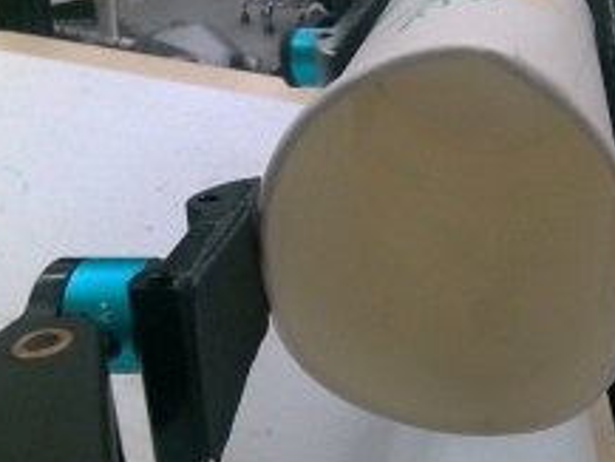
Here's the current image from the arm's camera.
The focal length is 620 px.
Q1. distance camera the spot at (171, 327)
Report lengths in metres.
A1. 0.08

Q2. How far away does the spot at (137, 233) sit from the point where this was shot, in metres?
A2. 0.33

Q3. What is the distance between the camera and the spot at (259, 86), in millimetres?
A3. 558

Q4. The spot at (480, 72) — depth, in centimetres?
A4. 8

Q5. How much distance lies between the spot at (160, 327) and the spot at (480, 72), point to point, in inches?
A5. 2

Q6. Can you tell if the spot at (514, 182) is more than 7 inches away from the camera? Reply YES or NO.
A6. NO

